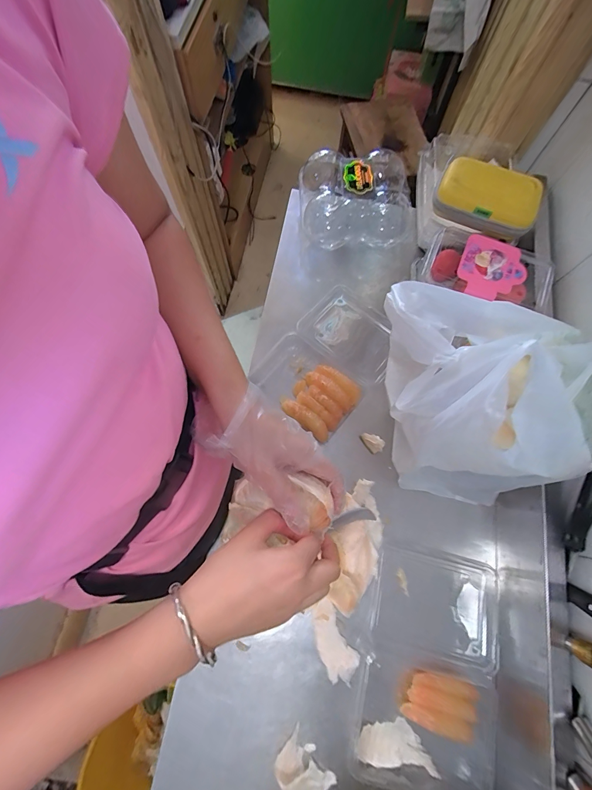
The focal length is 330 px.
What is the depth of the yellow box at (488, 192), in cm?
50.4
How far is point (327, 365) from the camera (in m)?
0.531
